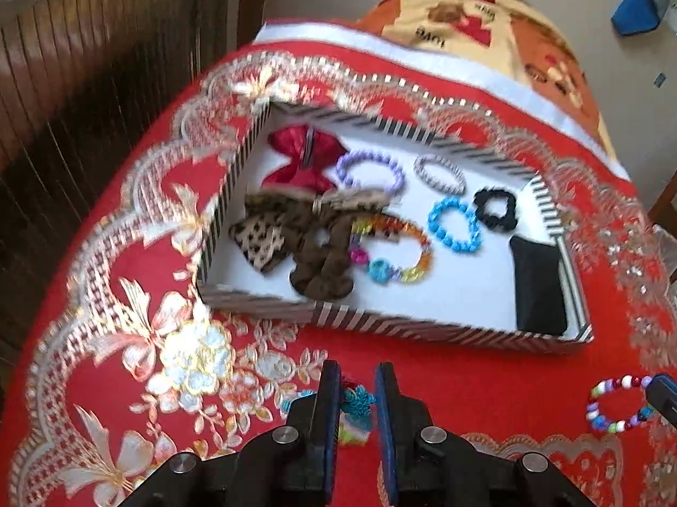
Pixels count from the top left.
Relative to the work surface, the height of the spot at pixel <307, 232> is 2 cm.
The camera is 22 cm above the work surface.
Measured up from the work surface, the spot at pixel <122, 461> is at 0 cm.
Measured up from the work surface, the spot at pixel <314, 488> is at 14 cm.
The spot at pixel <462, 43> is 9 cm above the work surface.
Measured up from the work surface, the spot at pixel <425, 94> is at 3 cm.
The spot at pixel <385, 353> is 0 cm above the work surface.
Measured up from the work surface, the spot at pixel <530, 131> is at 4 cm.
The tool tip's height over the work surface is 9 cm.
